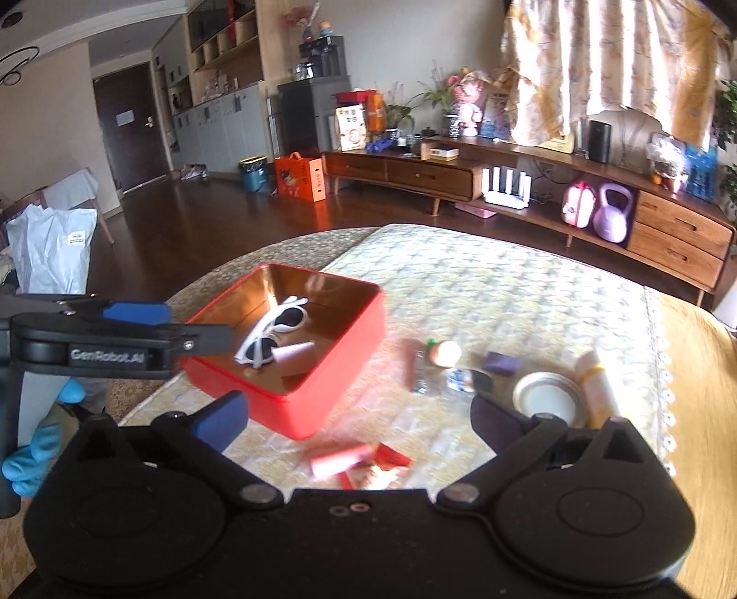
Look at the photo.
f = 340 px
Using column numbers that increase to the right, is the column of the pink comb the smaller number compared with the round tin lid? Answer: yes
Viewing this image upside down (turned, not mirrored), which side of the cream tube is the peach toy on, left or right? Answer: right
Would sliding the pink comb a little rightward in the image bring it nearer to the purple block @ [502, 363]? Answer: yes
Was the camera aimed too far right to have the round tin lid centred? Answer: no
